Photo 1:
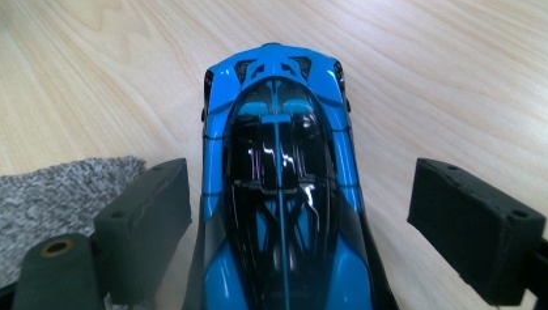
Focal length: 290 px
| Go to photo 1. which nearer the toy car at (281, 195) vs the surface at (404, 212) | toy car at (281, 195) |
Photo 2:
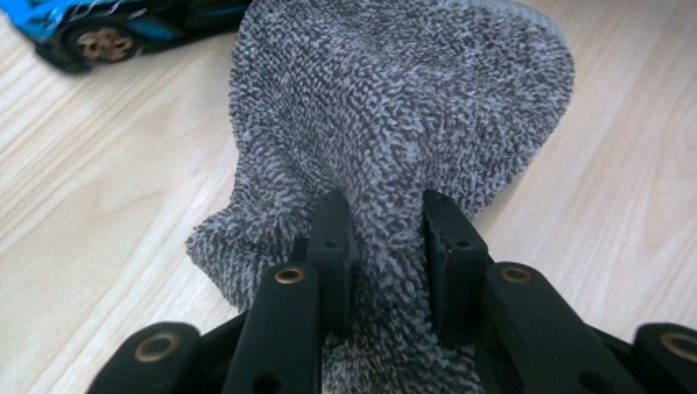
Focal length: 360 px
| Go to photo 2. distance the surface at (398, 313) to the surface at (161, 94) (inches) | 5.0 |
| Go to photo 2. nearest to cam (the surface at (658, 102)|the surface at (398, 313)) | surface at (398, 313) |
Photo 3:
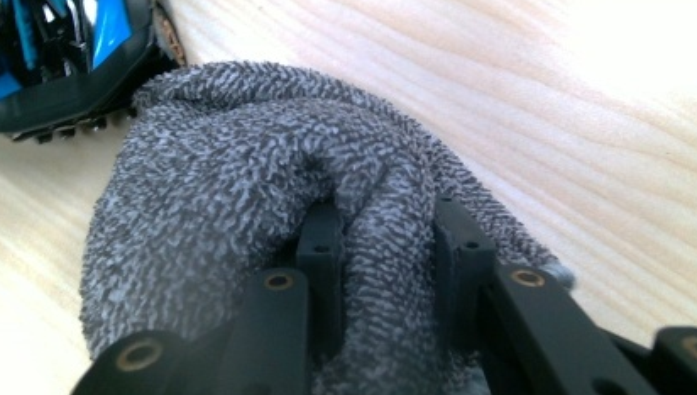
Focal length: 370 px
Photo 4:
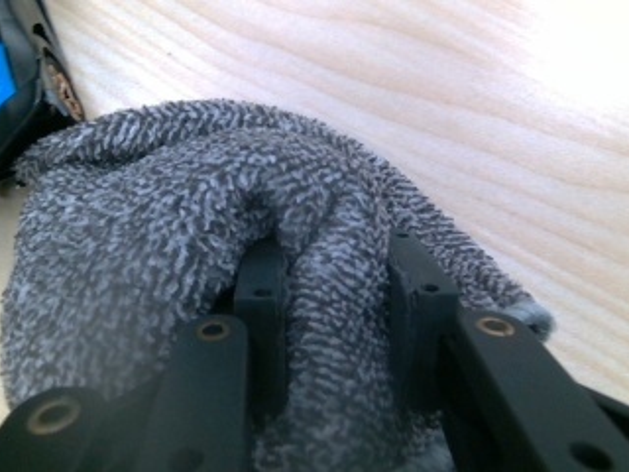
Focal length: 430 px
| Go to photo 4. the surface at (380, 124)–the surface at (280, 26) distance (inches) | 1.9 |
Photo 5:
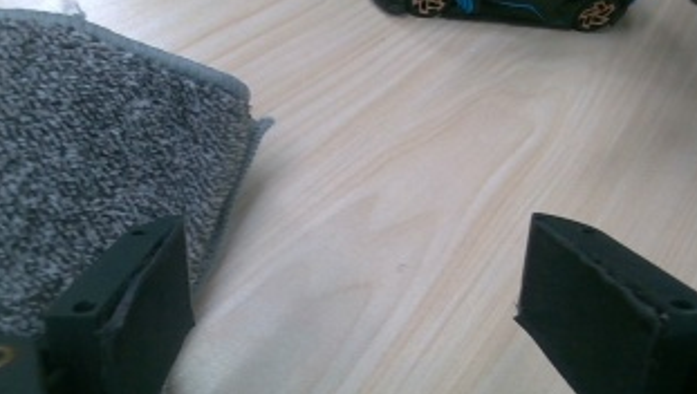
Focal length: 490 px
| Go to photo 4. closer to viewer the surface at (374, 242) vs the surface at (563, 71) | surface at (374, 242) |
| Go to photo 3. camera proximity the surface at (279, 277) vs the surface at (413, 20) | surface at (279, 277) |
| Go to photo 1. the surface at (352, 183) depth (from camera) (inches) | 3.7 |
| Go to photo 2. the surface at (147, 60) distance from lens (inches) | 5.7 |
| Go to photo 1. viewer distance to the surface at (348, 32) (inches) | 7.0 |
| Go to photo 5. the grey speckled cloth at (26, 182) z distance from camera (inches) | 4.6 |
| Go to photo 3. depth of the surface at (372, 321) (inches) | 2.9 |
